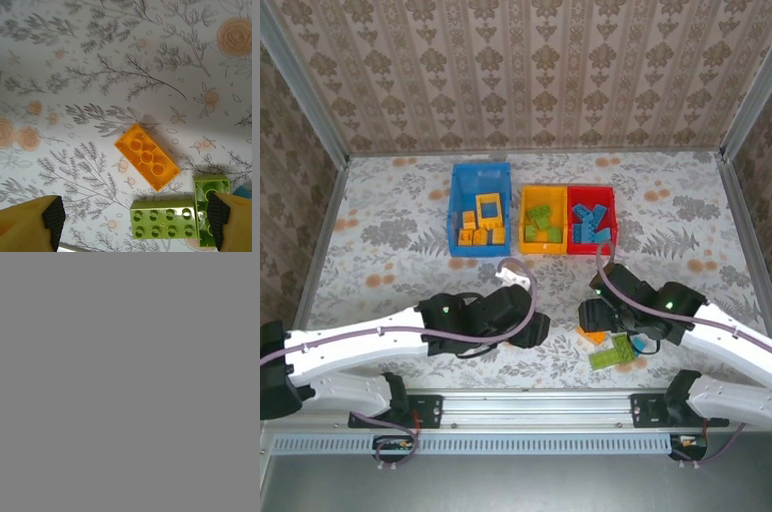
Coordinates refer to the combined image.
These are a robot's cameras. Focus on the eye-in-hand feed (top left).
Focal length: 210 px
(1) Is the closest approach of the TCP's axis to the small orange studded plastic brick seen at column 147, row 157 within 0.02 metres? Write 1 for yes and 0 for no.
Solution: 0
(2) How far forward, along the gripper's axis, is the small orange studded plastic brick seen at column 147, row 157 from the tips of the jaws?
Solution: 10.1 centimetres
